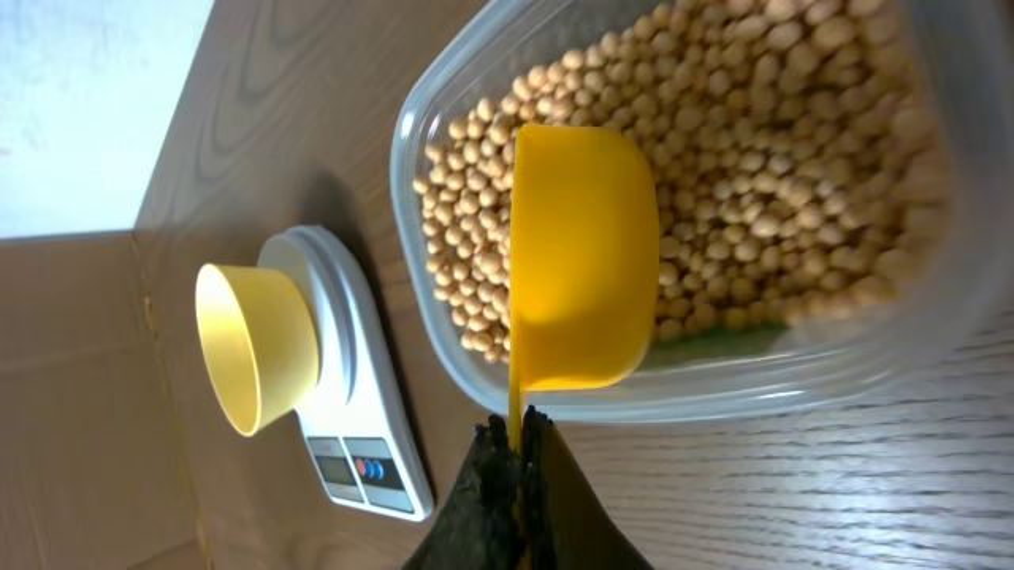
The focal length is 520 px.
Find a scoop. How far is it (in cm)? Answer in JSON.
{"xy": [587, 208], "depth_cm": 10.4}
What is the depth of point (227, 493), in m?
0.77
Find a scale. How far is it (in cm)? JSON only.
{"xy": [360, 445], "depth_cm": 36.8}
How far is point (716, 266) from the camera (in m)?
0.14
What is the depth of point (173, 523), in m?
0.94
